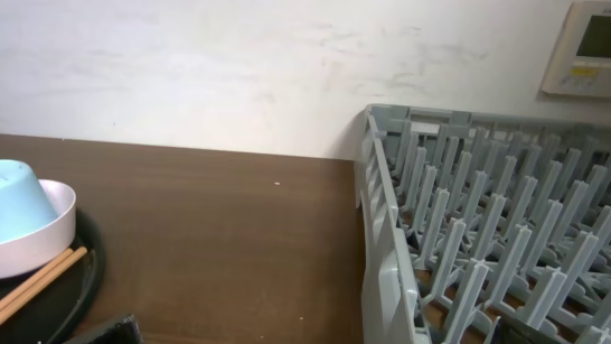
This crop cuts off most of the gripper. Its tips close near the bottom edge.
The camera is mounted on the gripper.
Projected onto the approach axis, the distance from the fingertips to the round black tray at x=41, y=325 comes to 6.0in.
I need to move sideways to line up with the round black tray, and the move is 8.7in to the left.
